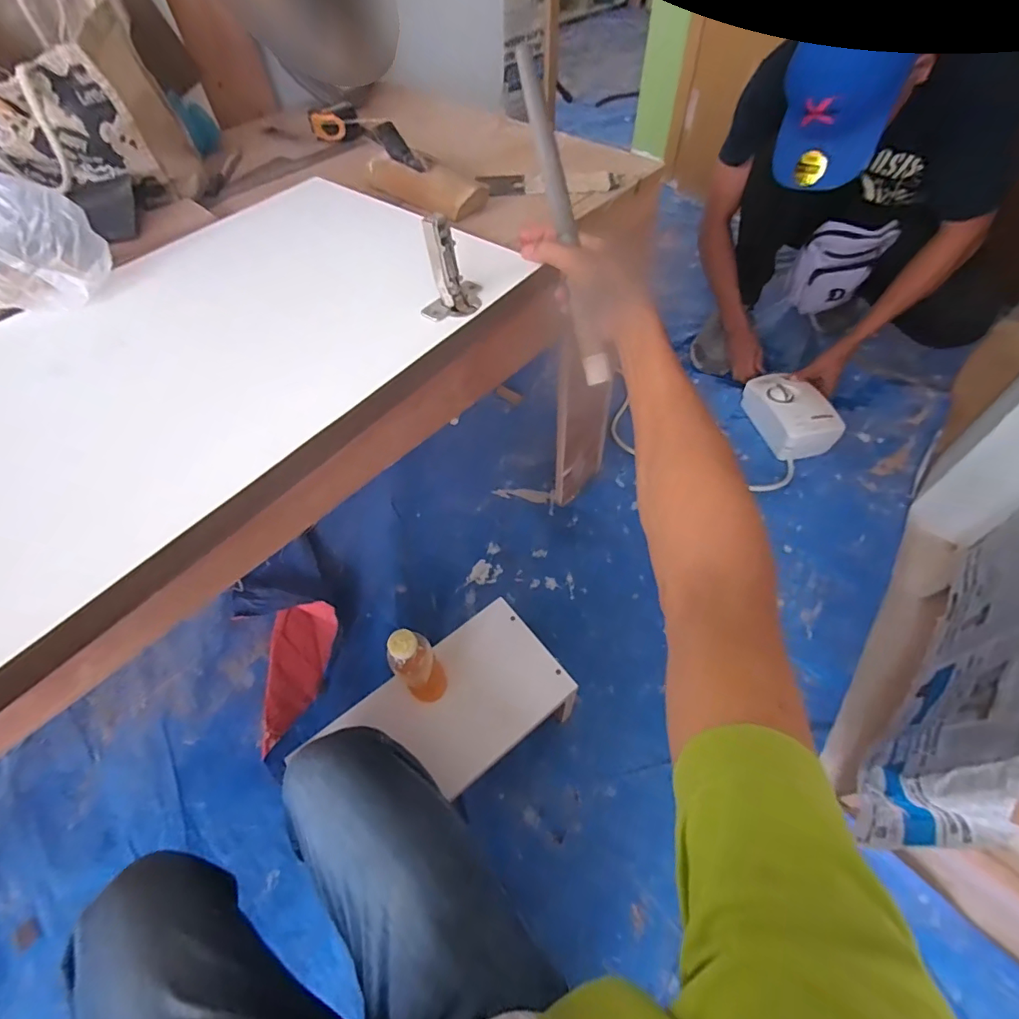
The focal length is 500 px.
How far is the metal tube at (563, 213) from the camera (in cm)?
48.2
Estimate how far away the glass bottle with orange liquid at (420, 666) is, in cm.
62.8
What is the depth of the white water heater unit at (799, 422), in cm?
113.7
